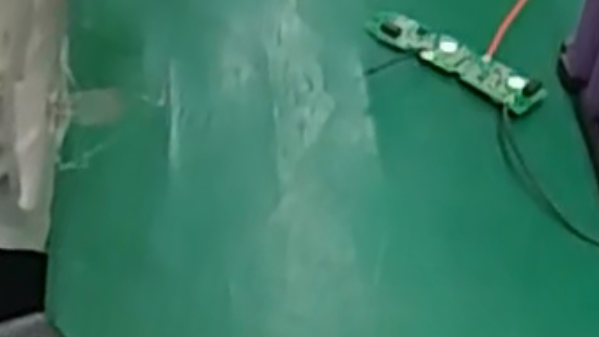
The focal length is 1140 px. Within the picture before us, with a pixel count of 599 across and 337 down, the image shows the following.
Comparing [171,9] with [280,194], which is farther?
[171,9]

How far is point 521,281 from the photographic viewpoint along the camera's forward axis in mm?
410

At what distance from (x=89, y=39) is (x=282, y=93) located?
3.38 inches

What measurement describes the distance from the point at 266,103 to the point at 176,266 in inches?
3.41

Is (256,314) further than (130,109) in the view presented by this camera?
No

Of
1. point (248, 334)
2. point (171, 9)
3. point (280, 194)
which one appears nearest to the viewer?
point (248, 334)

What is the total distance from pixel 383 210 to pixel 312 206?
0.027 metres

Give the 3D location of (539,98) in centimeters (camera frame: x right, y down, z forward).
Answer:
(9.9, -2.9, 46.4)

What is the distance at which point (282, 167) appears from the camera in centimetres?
44.7

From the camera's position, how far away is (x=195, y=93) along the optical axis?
45.9 cm

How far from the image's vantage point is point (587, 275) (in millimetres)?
411

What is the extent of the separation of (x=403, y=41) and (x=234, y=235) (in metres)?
0.125

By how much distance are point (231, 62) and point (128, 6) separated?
57mm

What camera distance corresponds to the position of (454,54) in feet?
1.576

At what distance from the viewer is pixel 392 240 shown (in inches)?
16.66

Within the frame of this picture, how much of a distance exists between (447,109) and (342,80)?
0.148 ft

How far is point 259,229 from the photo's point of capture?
0.422m

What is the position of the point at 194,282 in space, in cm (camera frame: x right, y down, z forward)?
(-3.7, 4.0, 40.4)

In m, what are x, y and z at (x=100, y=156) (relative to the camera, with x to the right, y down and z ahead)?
(-0.074, -0.004, 0.432)

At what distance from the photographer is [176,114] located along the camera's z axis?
1.486 feet

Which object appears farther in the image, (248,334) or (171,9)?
(171,9)

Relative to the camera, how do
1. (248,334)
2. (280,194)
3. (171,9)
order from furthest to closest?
(171,9) > (280,194) > (248,334)

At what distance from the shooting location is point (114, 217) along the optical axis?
16.48 inches
